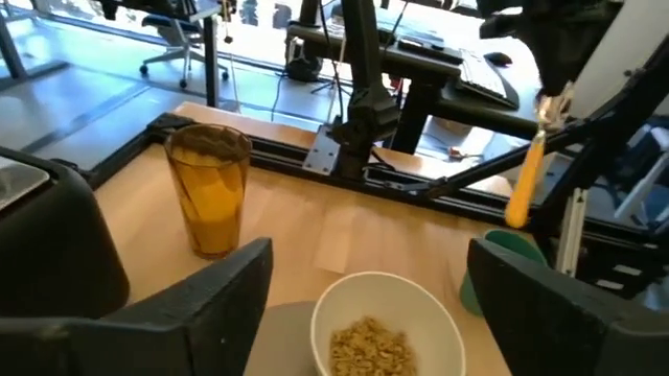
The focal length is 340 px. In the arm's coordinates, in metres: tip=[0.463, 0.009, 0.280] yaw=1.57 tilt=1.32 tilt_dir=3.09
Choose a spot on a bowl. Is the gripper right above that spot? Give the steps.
Bowl: pixel (387, 324)
Spot straight below the gripper: below the image
Gap right in the image ≈ 0.102 m
Gap up in the image ≈ 0.161 m
Image right, in the arm's axes = (cos(yaw), sin(yaw)) = (cos(1.57), sin(1.57)) = (0.001, 1.000)
Image up, in the arm's axes = (-sin(yaw), cos(yaw)) = (-1.000, 0.001)
Move = gap right × image right + gap up × image up = 0.102 × (0.001, 1.000) + 0.161 × (-1.000, 0.001) = (-0.161, 0.102) m
Goal = tip + move = (0.463, 0.009) + (-0.161, 0.102) = (0.302, 0.111) m
Distance to move = √((-0.161)² + 0.102²) = 0.191 m
Lined up (within 0.02 m)? 0.191 ≥ 0.02, so no
